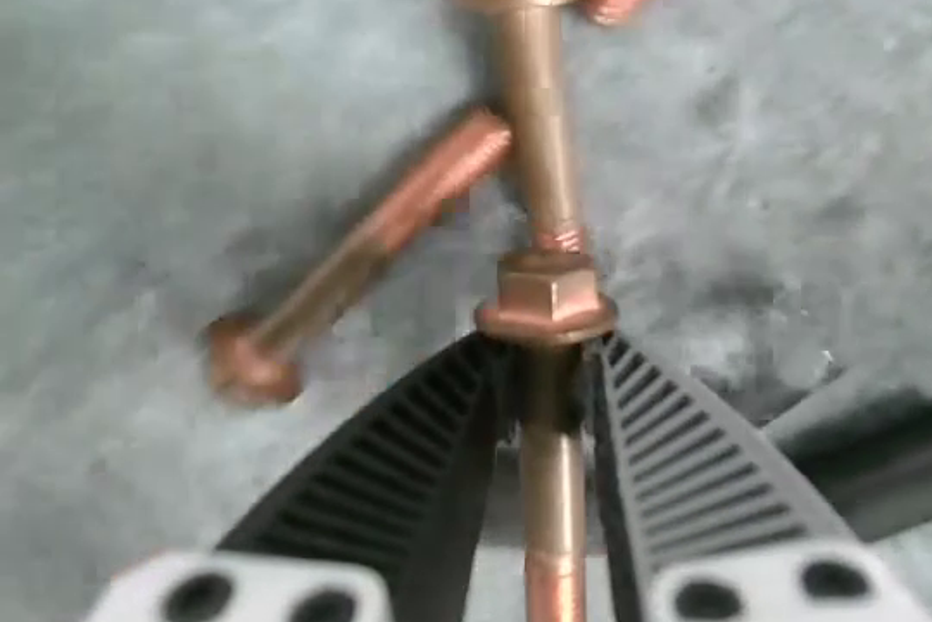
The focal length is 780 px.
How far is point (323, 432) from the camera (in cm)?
16.2
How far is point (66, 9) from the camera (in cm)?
12.7
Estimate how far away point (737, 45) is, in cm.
12.6
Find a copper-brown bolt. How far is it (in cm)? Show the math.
Position in the image: (254, 368)
Edge pixels: (217, 390), (506, 154)
Apparent span = √((506 - 217)² + (390 - 154)²) = 373 px
True span ≈ 6.9 cm
Distance = focal length · true span / apparent span = 780 · 6.9 / 373 = 14.4 cm
